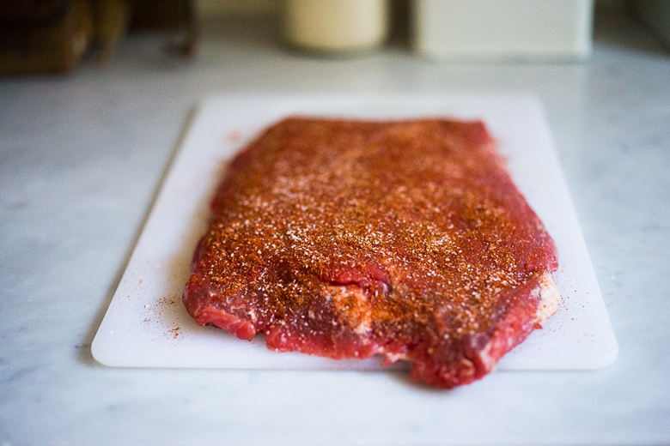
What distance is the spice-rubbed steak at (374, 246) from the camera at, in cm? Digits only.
54.5
